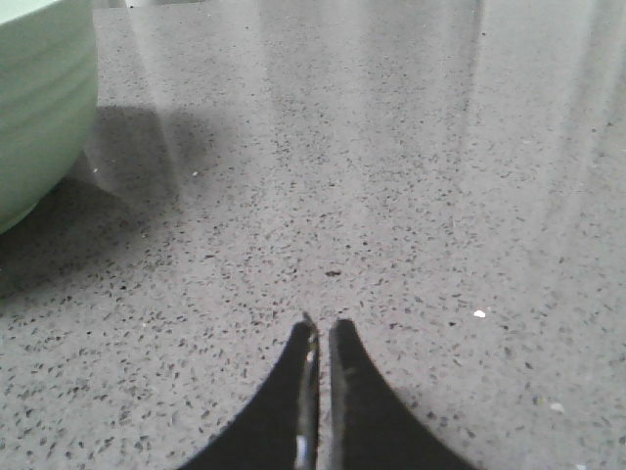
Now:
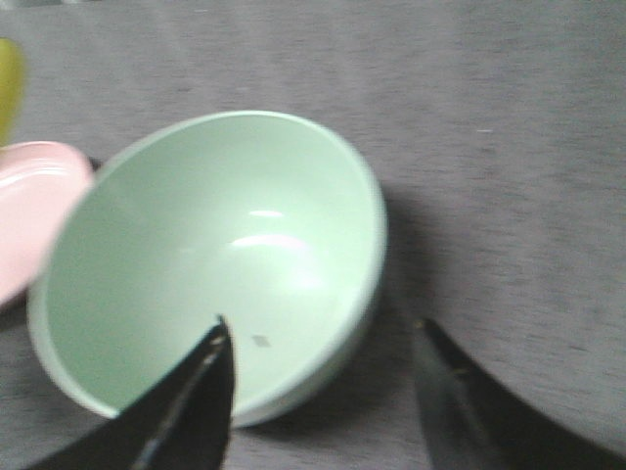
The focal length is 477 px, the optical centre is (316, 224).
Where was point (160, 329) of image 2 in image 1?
out of view
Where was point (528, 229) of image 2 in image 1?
[295, 118]
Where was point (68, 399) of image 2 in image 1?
out of view
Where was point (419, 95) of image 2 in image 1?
[201, 54]
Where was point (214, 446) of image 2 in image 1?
on the gripper
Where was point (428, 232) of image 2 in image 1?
[194, 130]
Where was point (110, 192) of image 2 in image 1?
out of view
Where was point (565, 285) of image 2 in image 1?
[327, 147]
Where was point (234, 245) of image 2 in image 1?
out of view
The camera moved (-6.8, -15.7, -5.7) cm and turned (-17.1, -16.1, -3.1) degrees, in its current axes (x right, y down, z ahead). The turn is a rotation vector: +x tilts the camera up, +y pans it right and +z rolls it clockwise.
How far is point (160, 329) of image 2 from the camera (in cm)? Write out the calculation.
Same point in image 1: out of view, so can't triangulate
Depth by eye ~ 31.0 cm
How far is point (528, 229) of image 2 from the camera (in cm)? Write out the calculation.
Same point in image 1: (295, 118)
Lens distortion: small
Corrected for the turn = (295, 118) rotated by (17.1, 16.1, 3.1) degrees = (449, -52)
Shift in y = -52 - 229 = -281 px
Pixels from centre = -52 - 224 = -276 px
Depth = (focal length * move down - pixels from centre * move ahead) / shift = (477 * (-15.7) - (-276) * (-5.7)) / (-281) = (-7488.9 - 1573.2) / (-281) = -9062.1 / (-281) = 32.2 cm
